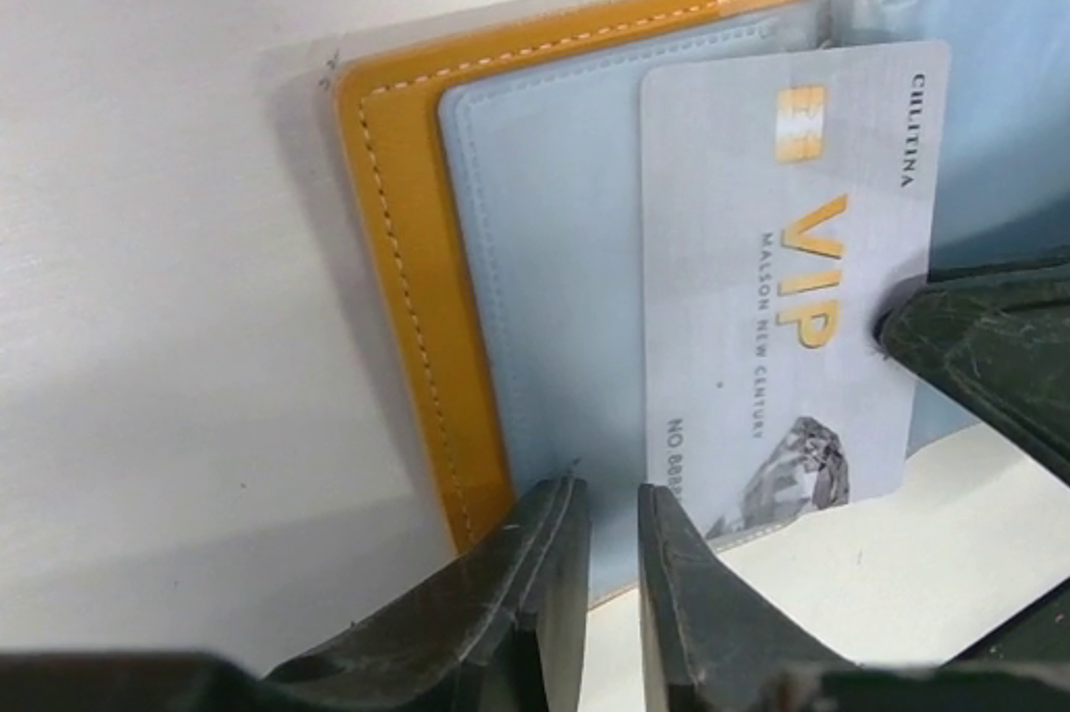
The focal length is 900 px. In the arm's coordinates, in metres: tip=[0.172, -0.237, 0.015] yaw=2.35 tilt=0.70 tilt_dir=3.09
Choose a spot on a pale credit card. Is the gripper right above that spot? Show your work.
Pale credit card: pixel (790, 138)
Where the gripper would land: (590, 483)
Gap right in the image ≈ 0.035 m
Gap up in the image ≈ 0.055 m
Image right, in the arm's axes = (cos(yaw), sin(yaw)) = (cos(2.35), sin(2.35)) = (-0.703, 0.711)
Image up, in the arm's axes = (-sin(yaw), cos(yaw)) = (-0.711, -0.703)
Move = gap right × image right + gap up × image up = 0.035 × (-0.703, 0.711) + 0.055 × (-0.711, -0.703) = (-0.064, -0.014) m
Target = tip + move = (0.172, -0.237) + (-0.064, -0.014) = (0.108, -0.251) m
Length of the move = √((-0.064)² + (-0.014)²) = 0.066 m
Lined up (within 0.02 m)? 0.066 ≥ 0.02, so no
